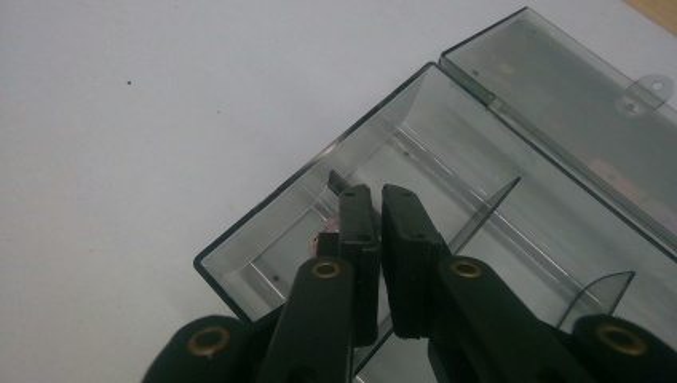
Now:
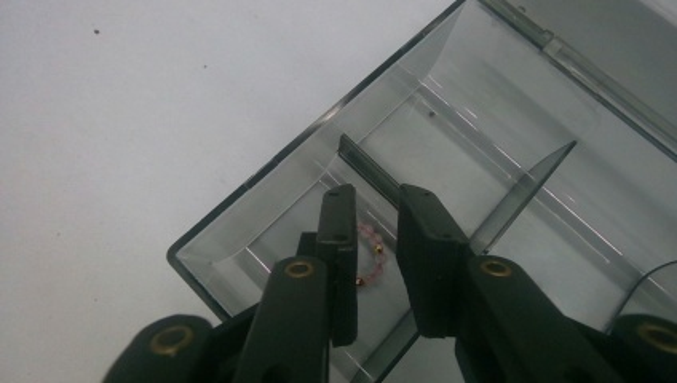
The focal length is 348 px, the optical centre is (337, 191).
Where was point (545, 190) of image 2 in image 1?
[499, 217]
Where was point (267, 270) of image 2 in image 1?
[268, 282]
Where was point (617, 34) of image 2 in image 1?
[559, 90]
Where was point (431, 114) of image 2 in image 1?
[406, 153]
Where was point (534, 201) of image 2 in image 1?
[489, 225]
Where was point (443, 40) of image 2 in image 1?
[412, 96]
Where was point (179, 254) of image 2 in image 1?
[203, 262]
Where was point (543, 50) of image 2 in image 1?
[488, 107]
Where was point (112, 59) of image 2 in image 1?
[141, 105]
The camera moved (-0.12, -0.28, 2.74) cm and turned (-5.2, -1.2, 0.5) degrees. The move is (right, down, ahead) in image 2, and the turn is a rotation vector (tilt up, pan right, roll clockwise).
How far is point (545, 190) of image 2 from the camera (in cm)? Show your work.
Same point in image 1: (499, 217)
Lens distortion: small
Without the rotation = (499, 217) rotated by (5.2, 1.2, -0.5) degrees = (508, 184)
Disparity in x = 508 − 545 = -37 px
Pixels from centre = 508 − 337 = 171 px
Depth = (focal length × move right − pixels from centre × move ahead) ÷ disparity = (348 × (-0.12) − 171 × 2.74) ÷ (-37) = (-41.76 − 468.54) ÷ (-37) = -510.3 ÷ (-37) = 13.8 cm
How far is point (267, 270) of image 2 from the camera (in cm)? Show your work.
Same point in image 1: (268, 282)
Lens distortion: small
Without the rotation = (268, 282) rotated by (5.2, 1.2, -0.5) degrees = (277, 249)
Disparity in y = 249 − 270 = -21 px
Pixels from centre = 249 − 191 = 58 px
Depth = (focal length × move down − pixels from centre × move ahead) ÷ disparity = (348 × (-0.28) − 58 × 2.74) ÷ (-21) = (-97.44 − 158.92) ÷ (-21) = -256.36 ÷ (-21) = 12.2 cm
